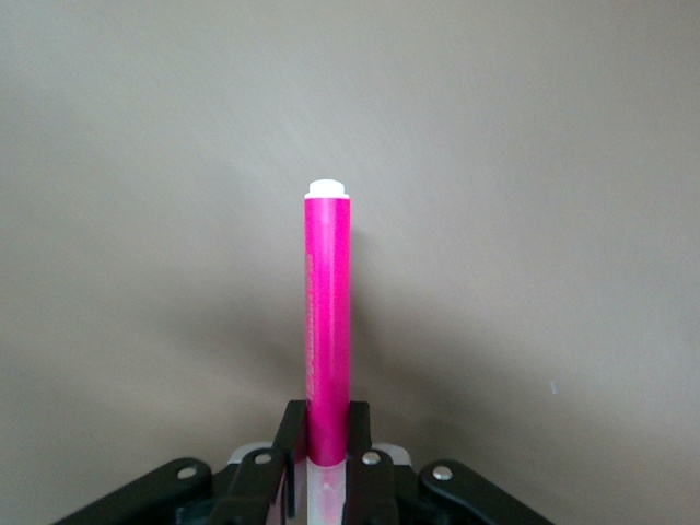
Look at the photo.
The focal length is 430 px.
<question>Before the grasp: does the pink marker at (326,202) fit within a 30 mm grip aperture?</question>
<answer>yes</answer>
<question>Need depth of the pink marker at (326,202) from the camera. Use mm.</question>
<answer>126 mm</answer>
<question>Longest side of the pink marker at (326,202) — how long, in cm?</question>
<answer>9.3 cm</answer>
